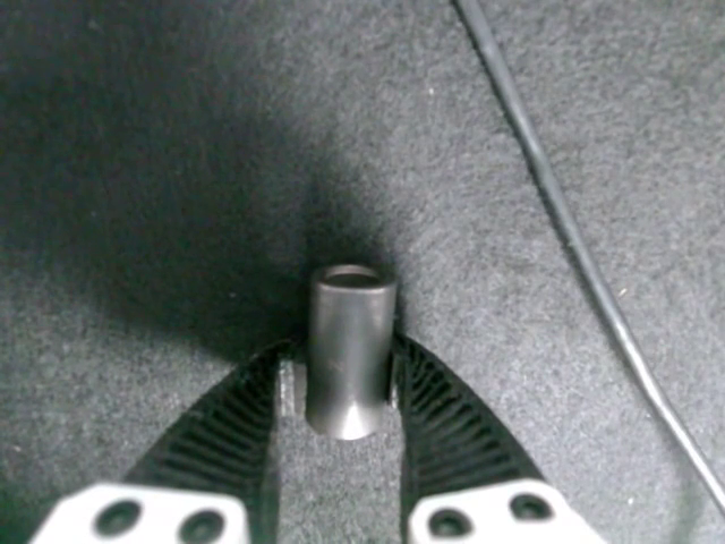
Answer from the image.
Q1. Quick check: how far is the dark grey sleeve at 350,340 from the surface at 607,210 (centimeters)? Return JSON.
A1. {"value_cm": 6.4}

Q2. how far away is the dark grey sleeve at 350,340 from the camera in this shot
Report lengths in centimeters. Return JSON.
A2. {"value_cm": 10.8}

Q3. Can you tell how far the surface at 382,142 is from the camera (centimeters)? Return JSON.
A3. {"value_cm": 11.0}

Q4. How far away from the viewer does the surface at 392,230 sit (centimeters)? Return JSON.
A4. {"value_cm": 11.6}

Q5. Can you tell how far the surface at 607,210 is from the camera (centimeters)? Return JSON.
A5. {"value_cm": 11.6}

Q6. Please tell me the depth of the surface at 589,375 as seen from the camera. Report lengths in centimeters. Return JSON.
A6. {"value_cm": 12.8}

Q7. I want to know how far the surface at 161,115 is from the camera. Report lengths in centimeters. Return JSON.
A7. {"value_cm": 10.7}

Q8. Report the depth value at the surface at 271,155. Report lengths in centimeters. Return JSON.
A8. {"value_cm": 11.0}

